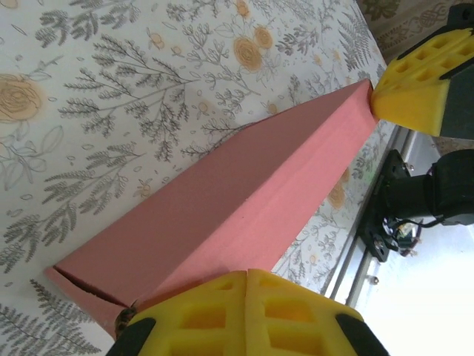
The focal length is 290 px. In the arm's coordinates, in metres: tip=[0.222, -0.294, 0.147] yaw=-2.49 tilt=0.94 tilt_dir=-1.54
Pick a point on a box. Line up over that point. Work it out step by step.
Box: pixel (244, 201)
Where the gripper would land: (122, 270)
Offset right in the picture ≈ 0.001 m
Offset up in the picture ≈ 0.027 m
Picture right, in the arm's axes = (cos(yaw), sin(yaw)) = (cos(-2.49), sin(-2.49)) = (-0.795, -0.606)
Picture up, in the arm's axes = (-sin(yaw), cos(yaw)) = (0.606, -0.795)
Move = offset right × picture right + offset up × picture up = 0.001 × (-0.795, -0.606) + 0.027 × (0.606, -0.795) = (0.016, -0.022) m
Goal = tip + move = (0.222, -0.294) + (0.016, -0.022) = (0.238, -0.316) m
Distance to move = √(0.016² + (-0.022)²) = 0.027 m
Lined up before moving (within 0.02 m)? 0.027 ≥ 0.02, so no
